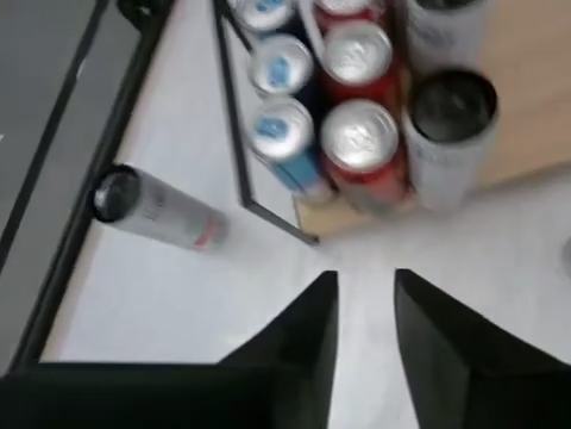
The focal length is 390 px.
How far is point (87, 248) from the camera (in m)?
0.507
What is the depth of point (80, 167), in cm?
161.7
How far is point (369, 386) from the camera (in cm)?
39.2
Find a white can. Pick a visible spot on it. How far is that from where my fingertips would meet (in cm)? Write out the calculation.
Where the fingertips would meet: at (362, 285), depth ≈ 11.0 cm
White can: at (446, 22), depth ≈ 25.6 cm
Ahead = object depth − fingertip depth = 25.6 − 11.0 = 14.6 cm
Right of the fingertips ≈ 7.0 cm
Down from the fingertips ≈ -15.0 cm
Distance = √(ahead² + right² + down²) = √(14.6² + 7.0² + (-15.0)²) = 22.1 cm
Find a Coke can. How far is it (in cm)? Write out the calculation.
Pixel: (359, 61)
Edge pixels: (325, 69), (397, 69)
Span in the image = 397 − 325 = 72 px
Actual span ≈ 5.6 cm
Depth = focal length × actual span ÷ span in the image = 390 × 5.6 ÷ 72 = 30.3 cm
